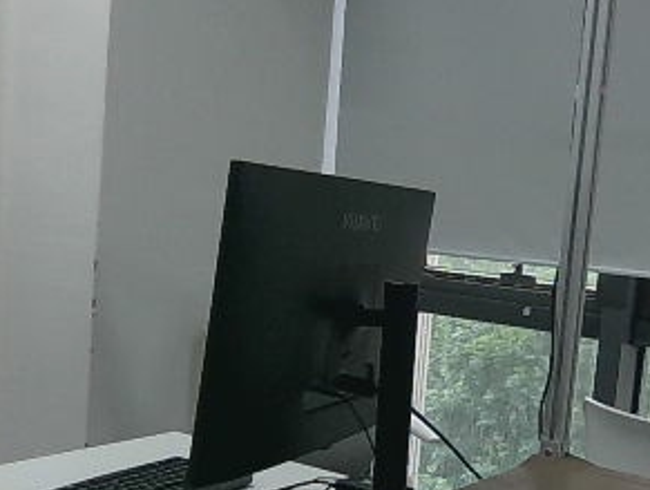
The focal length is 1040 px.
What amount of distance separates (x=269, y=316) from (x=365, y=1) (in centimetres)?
188.6

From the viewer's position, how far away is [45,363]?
233.3cm

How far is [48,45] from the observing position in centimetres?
232.8

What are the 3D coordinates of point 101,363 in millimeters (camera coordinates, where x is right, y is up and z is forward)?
(-475, -256, 2275)

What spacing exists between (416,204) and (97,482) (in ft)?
1.81

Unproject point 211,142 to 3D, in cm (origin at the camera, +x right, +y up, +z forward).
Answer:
(-26.1, 23.6, 249.4)

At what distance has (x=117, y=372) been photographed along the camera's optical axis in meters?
2.31

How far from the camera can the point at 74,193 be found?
228.8 cm

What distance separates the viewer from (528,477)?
1223 mm

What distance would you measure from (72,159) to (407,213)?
3.791 ft

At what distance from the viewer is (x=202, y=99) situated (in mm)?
2467

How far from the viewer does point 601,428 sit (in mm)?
2047

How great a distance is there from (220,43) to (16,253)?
0.66m

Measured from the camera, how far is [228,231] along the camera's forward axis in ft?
3.22

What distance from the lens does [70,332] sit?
2296 millimetres

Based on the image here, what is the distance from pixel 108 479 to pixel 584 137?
0.77 meters

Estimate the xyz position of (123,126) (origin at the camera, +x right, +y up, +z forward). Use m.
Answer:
(-0.420, 0.247, 2.290)
